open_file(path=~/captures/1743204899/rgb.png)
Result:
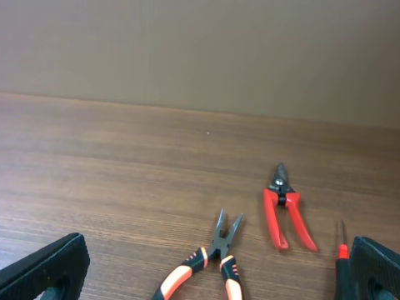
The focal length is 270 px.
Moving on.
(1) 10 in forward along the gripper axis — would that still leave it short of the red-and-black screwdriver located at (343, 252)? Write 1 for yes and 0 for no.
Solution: 0
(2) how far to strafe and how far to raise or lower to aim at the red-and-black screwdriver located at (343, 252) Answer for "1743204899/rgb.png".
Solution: The move is 5.4 in to the right and 6.1 in down.
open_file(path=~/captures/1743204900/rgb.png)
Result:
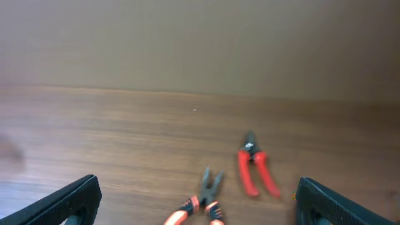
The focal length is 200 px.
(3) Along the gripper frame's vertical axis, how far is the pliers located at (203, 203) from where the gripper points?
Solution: Offset is 6.8 in down.
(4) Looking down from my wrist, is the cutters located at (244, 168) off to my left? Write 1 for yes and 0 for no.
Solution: 0
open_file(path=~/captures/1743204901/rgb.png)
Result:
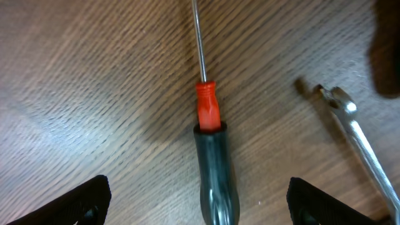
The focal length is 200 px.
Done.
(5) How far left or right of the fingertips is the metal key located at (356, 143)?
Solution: Maybe 3.5 in to the right.
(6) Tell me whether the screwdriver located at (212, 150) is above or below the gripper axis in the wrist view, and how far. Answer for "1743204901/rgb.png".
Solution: It's 0.4 in up.
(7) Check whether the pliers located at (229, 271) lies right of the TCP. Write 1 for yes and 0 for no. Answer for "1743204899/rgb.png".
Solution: 1
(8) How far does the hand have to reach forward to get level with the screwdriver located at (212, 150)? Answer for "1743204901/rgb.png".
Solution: Roughly 0.6 in.
